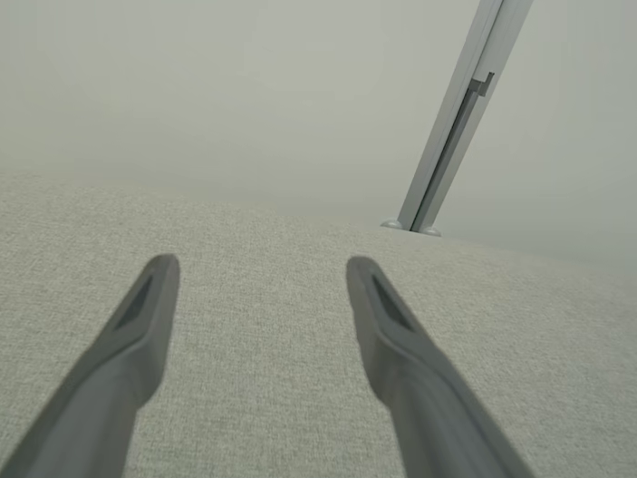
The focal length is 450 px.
How far away does pixel (165,280) sit from the point where this was shot?
Around 93 millimeters.
what depth is pixel (611,164) at
The camera is 766 millimeters from pixel (611,164).
Depth check: is pixel (391,391) in front of pixel (523,254) from the camera's point of view?
yes
Report the depth value at pixel (89,320).
248 millimeters or so.
Range to pixel (276,242)?
384 millimeters, roughly.
how far away is pixel (493,160) from the camera in this shot
Somewhere near 754 millimeters.
